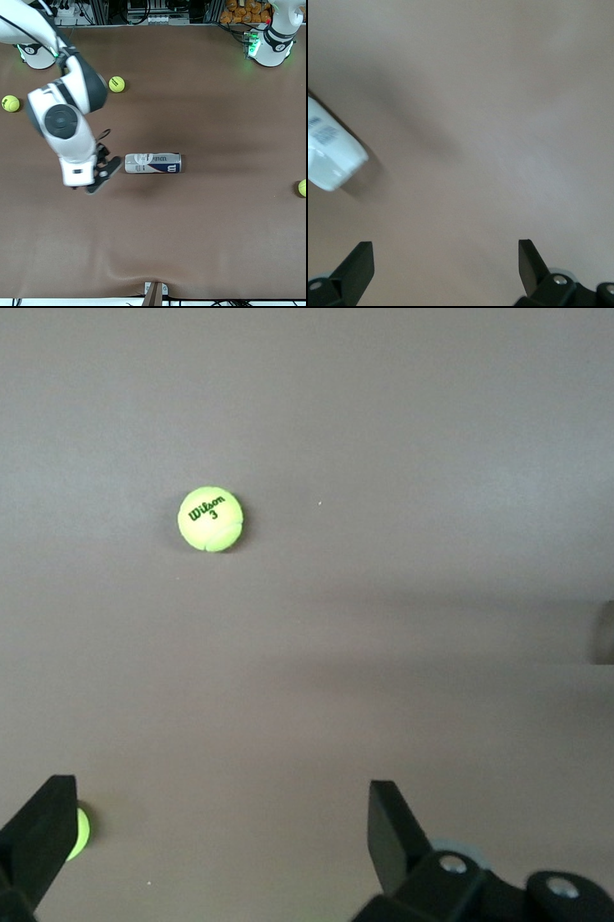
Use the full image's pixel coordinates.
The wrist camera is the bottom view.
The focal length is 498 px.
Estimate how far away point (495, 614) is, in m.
0.58
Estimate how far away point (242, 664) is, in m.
0.60
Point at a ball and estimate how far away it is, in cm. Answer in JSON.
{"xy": [210, 519], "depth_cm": 50.7}
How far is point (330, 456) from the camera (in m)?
0.55
